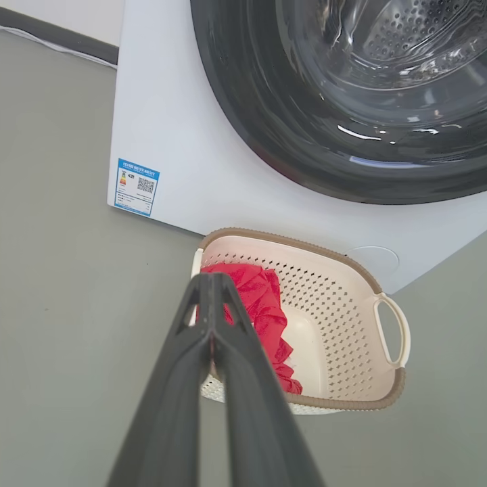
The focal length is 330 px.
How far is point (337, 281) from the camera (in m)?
0.555
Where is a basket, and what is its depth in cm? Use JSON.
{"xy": [333, 318], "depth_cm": 57.0}
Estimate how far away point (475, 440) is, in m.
0.562
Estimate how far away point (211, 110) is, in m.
0.428
